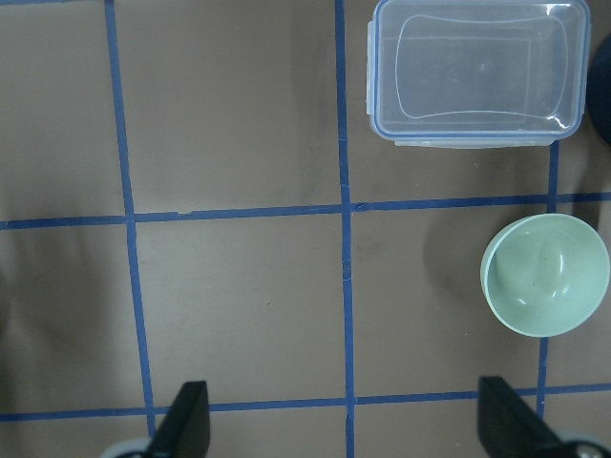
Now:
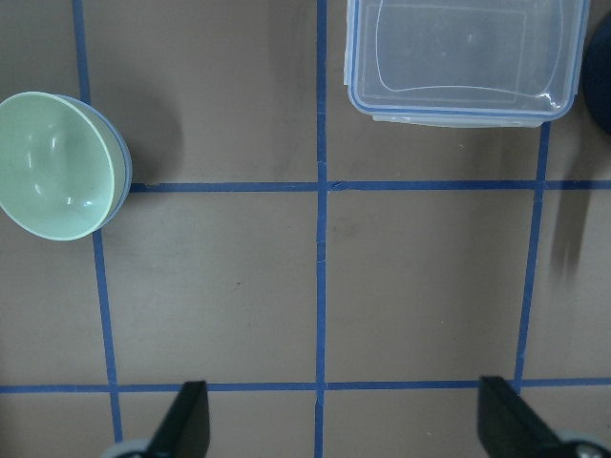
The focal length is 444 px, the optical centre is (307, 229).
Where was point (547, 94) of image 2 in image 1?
[556, 116]
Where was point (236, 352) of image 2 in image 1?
[268, 371]
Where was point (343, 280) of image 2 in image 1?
[368, 296]
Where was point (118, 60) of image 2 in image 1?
[152, 99]
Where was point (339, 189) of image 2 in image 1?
[362, 210]
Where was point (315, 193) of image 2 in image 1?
[339, 215]
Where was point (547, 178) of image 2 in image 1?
[558, 193]
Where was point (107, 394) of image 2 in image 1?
[144, 417]
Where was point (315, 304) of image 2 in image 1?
[343, 321]
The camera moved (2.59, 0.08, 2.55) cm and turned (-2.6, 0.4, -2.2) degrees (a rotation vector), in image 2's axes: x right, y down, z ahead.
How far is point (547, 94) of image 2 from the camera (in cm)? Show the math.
Match in image 1: (556, 116)
Lens distortion: small
Corrected for the turn = (556, 116) rotated by (2.6, -0.4, 2.2) degrees = (560, 105)
Disparity in x = 560 - 547 = 13 px
Pixels from centre = 560 - 307 = 253 px
Depth = (focal length * move right - pixels from centre * move ahead) / disparity = (444 * 2.59 - 253 * 2.55) / 13 = (1149.96 - 645.15) / 13 = 504.81 / 13 = 38.8 cm
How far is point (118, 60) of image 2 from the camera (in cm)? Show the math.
Match in image 1: (152, 99)
Lens distortion: small
Corrected for the turn = (152, 99) rotated by (2.6, -0.4, 2.2) degrees = (152, 70)
Disparity in x = 152 - 118 = 34 px
Pixels from centre = 152 - 307 = -155 px
Depth = (focal length * move right - pixels from centre * move ahead) / disparity = (444 * 2.59 - (-155) * 2.55) / 34 = (1149.96 - (-395.25)) / 34 = 1545.21 / 34 = 45.4 cm
